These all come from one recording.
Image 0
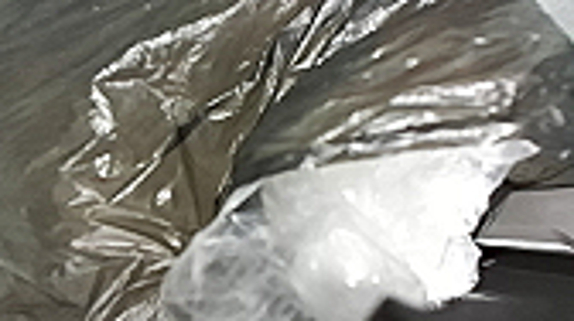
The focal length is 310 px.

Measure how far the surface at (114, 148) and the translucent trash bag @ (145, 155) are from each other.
0.013 m
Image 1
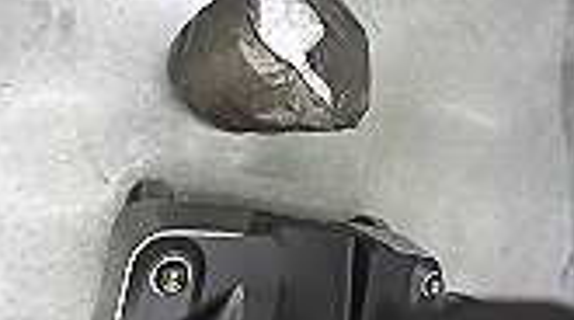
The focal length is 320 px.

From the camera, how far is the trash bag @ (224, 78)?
0.493 m
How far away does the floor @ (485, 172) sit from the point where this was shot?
1.266 m
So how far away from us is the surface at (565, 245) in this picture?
1.704 m
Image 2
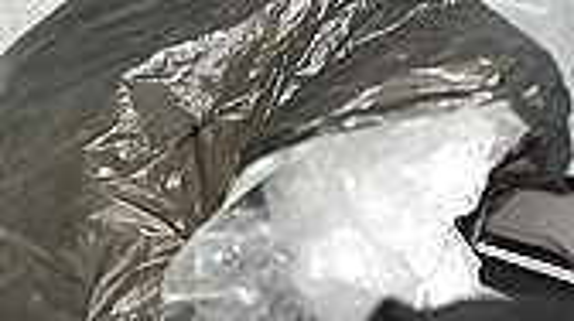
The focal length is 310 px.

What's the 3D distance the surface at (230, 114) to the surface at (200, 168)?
0.028 m
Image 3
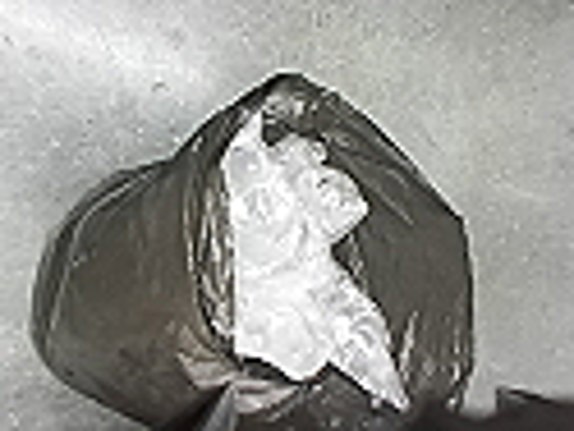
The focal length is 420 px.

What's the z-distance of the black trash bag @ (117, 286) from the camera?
0.229 m
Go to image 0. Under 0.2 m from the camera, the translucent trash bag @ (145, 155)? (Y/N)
Y
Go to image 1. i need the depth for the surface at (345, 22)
0.569 m
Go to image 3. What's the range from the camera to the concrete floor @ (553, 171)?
0.910 m
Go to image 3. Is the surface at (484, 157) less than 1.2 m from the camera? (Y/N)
Y
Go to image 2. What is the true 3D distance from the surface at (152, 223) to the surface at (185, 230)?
0.014 m
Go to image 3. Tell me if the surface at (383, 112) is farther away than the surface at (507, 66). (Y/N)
N
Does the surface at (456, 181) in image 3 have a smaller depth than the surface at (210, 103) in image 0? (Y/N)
N
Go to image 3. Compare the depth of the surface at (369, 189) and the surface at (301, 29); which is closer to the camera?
The surface at (369, 189)
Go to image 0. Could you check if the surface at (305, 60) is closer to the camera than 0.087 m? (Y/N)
N
